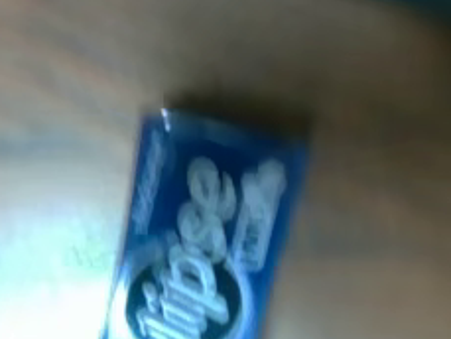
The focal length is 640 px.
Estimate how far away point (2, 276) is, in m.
0.166
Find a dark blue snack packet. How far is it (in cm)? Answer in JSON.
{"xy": [217, 188], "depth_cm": 14.2}
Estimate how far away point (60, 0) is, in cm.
16.0
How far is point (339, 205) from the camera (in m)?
0.167
